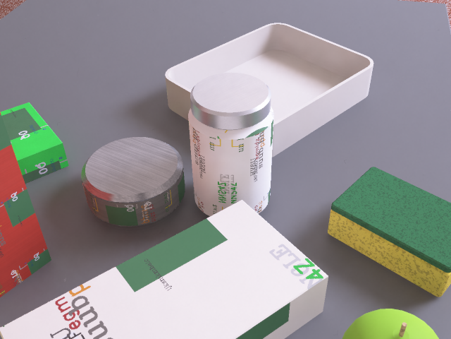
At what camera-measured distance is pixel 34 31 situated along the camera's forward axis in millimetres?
727

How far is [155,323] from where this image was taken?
319 mm

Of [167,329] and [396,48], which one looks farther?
[396,48]

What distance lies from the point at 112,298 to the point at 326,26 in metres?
0.519

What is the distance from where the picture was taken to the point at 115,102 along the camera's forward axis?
1.917 ft

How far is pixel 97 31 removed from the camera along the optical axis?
2.372 feet

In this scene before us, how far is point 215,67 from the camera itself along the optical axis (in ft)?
2.000

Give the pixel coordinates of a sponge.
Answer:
(397, 228)

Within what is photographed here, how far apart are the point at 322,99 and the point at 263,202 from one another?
0.142m

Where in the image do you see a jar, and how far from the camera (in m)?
[231,142], 0.380 m

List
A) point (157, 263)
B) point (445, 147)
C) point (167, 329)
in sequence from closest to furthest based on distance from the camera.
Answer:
point (167, 329) → point (157, 263) → point (445, 147)

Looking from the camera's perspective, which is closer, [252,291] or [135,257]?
[252,291]

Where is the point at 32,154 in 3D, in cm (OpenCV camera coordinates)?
(-17.1, -1.3, 46.9)

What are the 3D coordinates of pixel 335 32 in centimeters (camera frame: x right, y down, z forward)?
(14.7, -18.1, 70.5)

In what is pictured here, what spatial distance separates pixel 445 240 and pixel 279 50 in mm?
362

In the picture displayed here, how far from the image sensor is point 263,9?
76.8 centimetres

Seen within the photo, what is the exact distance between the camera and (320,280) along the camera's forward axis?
0.341 metres

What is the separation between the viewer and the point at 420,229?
15.05 inches

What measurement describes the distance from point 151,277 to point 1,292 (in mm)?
121
